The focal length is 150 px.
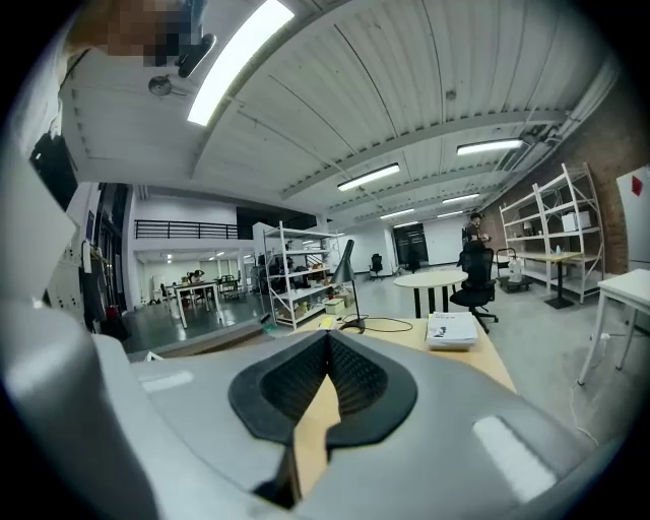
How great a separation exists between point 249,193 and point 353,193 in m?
2.434

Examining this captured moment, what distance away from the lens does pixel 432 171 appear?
2.733m

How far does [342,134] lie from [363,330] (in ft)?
7.445

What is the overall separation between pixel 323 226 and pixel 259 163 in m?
2.503

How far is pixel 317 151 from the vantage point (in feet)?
6.664

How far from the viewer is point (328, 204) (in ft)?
14.109

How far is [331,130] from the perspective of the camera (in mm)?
1659

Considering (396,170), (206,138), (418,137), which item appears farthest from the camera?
(396,170)

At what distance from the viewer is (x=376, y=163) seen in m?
2.462

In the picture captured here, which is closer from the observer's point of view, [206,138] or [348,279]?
[348,279]

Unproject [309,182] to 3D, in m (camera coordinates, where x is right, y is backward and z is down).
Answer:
(-0.384, -2.713, -1.398)

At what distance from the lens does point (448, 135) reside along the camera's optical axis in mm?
1432

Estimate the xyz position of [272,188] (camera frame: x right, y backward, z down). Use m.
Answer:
(-1.173, -2.908, -1.405)

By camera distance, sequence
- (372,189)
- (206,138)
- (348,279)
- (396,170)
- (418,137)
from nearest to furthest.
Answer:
(348,279) < (206,138) < (418,137) < (396,170) < (372,189)

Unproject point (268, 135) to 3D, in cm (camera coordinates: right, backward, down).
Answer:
(-76.8, -156.6, -152.4)

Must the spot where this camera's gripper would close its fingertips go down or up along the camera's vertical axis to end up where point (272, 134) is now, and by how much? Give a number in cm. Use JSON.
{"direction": "up", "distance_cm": 158.6}

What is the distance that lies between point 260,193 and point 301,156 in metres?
1.183

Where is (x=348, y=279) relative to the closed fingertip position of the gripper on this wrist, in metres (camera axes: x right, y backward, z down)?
(0.101, -0.639, 0.061)

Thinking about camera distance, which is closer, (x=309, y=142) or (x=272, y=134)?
(x=272, y=134)

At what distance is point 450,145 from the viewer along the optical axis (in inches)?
73.46

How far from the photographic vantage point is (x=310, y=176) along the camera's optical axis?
2.690 meters

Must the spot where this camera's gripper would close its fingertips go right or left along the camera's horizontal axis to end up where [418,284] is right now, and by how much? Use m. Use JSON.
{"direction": "right", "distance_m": 0.997}

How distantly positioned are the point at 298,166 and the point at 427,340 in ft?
9.080

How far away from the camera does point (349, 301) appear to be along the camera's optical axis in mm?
3411

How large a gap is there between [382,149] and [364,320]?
7.567 ft

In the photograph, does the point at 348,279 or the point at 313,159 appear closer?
the point at 348,279

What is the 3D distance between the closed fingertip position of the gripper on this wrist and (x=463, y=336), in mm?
600
